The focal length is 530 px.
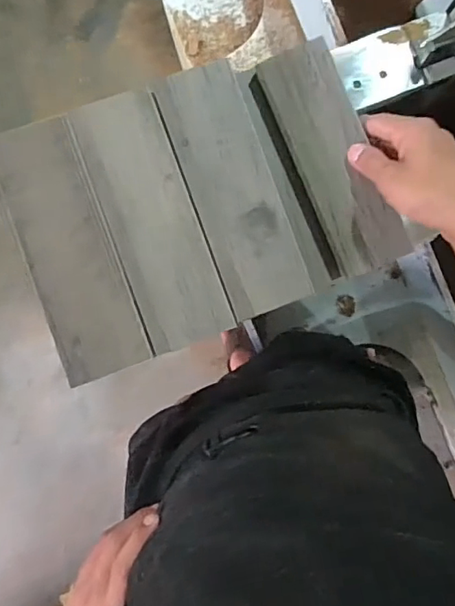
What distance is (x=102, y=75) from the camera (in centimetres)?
133.4

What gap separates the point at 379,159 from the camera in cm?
41.0

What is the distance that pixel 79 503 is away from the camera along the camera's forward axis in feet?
4.47

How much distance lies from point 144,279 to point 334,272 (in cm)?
16.4

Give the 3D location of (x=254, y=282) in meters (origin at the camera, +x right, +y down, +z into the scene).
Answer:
(0.023, -0.017, 0.419)

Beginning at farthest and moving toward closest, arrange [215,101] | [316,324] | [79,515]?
1. [79,515]
2. [316,324]
3. [215,101]

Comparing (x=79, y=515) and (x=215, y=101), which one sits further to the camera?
(x=79, y=515)

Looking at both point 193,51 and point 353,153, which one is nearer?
point 353,153

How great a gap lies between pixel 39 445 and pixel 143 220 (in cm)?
112.0

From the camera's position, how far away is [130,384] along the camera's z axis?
1.37m

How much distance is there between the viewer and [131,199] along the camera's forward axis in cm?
42.1

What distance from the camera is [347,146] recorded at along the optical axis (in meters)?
0.44

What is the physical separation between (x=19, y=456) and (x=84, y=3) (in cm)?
116.1

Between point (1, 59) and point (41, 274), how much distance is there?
44.48 inches

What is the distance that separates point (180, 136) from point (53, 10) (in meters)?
1.13

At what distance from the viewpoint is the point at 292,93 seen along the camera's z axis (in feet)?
1.45

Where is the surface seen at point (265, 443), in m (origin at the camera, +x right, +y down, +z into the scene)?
(0.031, 0.108, 0.423)

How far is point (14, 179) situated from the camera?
420 mm

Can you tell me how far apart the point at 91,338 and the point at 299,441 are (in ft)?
0.57

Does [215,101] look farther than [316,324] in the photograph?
No

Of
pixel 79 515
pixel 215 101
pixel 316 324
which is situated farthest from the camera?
pixel 79 515

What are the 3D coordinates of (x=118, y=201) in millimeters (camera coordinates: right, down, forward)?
(-83, -81, 421)

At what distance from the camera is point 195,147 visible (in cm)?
41.5
